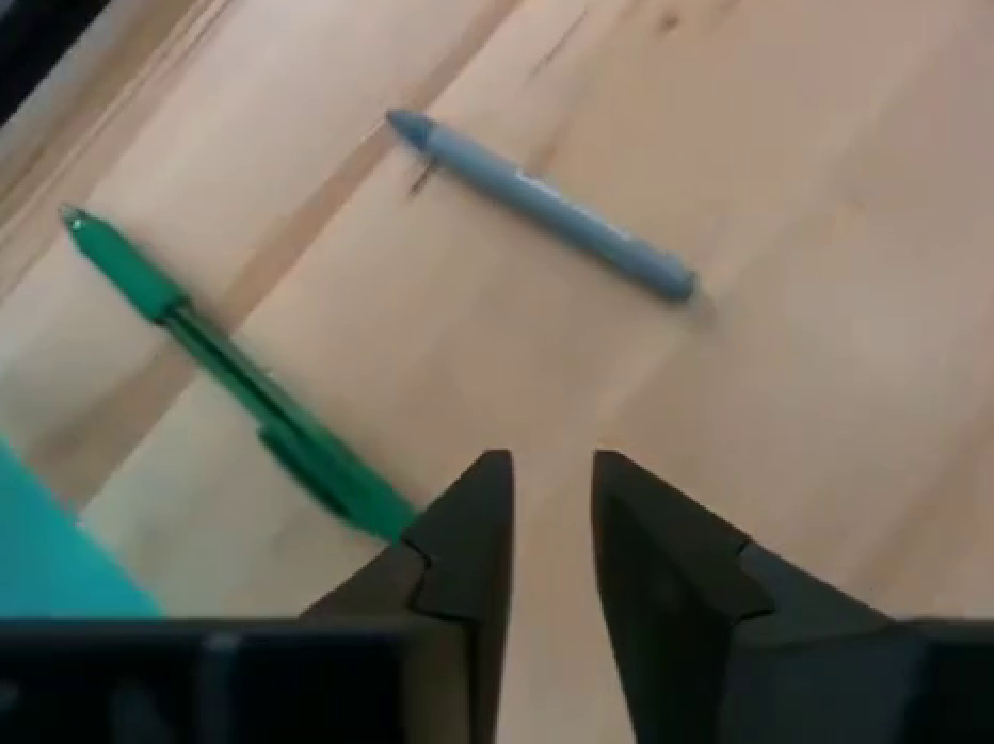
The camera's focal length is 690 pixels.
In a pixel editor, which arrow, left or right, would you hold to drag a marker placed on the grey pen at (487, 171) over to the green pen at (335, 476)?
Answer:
left
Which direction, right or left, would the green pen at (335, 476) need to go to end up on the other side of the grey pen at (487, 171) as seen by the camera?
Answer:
right
